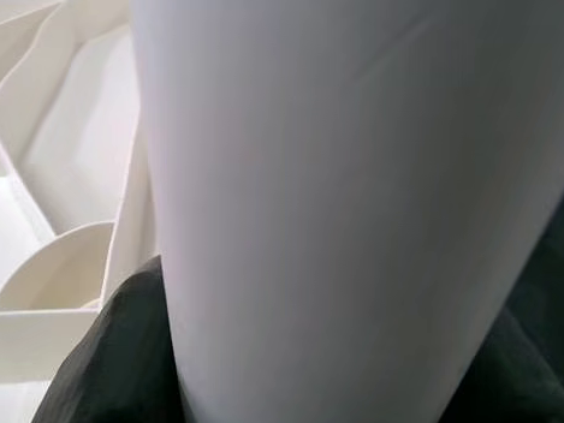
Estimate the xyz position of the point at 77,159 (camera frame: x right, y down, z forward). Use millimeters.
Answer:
(-99, -25, 229)

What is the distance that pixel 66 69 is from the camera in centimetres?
29.7

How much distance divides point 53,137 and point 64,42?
10.6 centimetres

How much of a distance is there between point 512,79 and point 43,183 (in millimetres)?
211

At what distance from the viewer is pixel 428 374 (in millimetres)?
54

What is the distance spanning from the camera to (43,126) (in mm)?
251

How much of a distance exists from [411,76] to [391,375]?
30 millimetres

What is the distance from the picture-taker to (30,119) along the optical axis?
10.02 inches

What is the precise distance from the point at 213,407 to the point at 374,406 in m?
0.018

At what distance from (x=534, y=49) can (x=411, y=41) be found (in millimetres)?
11

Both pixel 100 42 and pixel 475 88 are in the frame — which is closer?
pixel 475 88

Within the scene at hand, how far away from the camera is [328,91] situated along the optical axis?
0.146 feet

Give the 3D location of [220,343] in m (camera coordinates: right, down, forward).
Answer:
(-0.007, 0.014, 0.051)

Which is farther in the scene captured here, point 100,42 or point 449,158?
point 100,42

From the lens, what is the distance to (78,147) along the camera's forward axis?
0.776 ft

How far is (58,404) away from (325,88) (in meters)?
0.045

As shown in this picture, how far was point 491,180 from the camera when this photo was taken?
0.051 m

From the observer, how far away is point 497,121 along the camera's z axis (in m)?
0.048

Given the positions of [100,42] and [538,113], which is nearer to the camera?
[538,113]

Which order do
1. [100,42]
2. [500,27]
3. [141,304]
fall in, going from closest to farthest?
[500,27]
[141,304]
[100,42]

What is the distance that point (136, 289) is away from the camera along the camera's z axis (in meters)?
0.066

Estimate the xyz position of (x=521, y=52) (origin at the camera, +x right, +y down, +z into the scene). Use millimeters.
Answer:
(21, -14, 45)

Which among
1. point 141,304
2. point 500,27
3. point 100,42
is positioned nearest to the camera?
point 500,27
